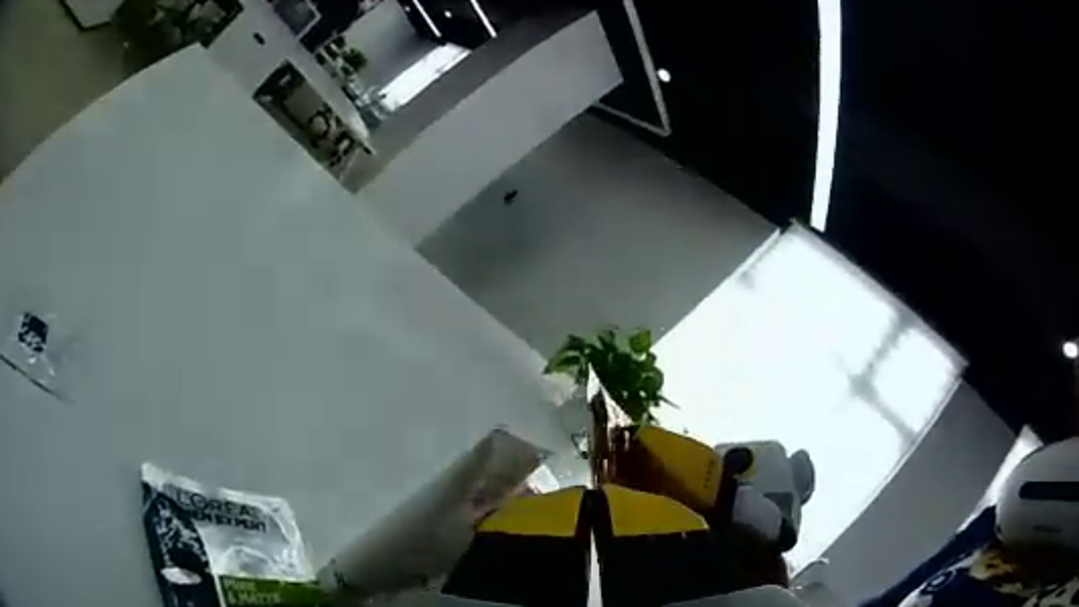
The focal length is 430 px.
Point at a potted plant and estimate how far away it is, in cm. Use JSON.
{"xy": [614, 371], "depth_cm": 122.7}
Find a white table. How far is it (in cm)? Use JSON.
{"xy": [221, 266], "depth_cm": 32.3}
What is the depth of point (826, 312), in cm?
240.8
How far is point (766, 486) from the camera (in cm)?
22.8
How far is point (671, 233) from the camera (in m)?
3.00
